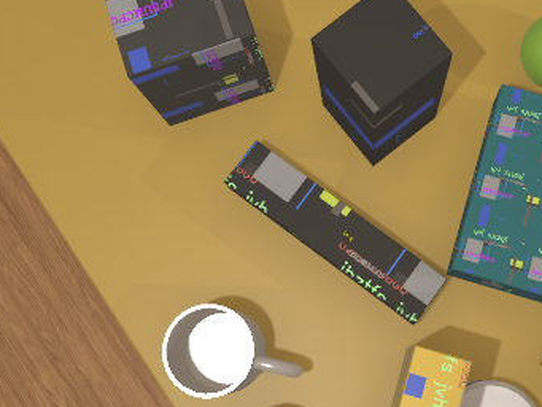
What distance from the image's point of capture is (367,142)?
0.82 m

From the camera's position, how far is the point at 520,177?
0.82 m

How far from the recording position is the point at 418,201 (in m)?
0.89

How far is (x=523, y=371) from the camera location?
0.86m

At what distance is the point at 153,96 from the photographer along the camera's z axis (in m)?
0.82
